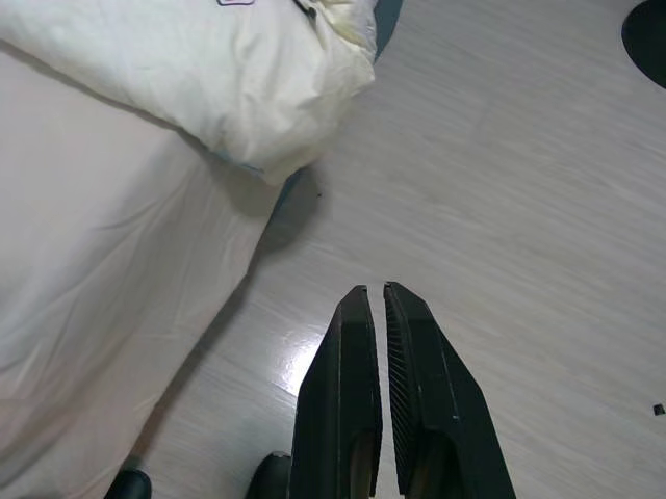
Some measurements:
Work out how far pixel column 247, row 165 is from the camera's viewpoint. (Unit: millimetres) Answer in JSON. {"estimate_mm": 448}
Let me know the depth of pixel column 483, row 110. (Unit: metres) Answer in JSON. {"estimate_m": 0.92}
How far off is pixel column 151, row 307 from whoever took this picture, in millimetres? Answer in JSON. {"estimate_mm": 480}
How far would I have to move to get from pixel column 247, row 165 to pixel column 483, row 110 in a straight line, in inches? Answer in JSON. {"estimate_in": 26}
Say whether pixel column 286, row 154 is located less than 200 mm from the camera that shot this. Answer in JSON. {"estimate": false}
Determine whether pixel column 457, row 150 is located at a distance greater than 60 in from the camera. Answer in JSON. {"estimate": false}
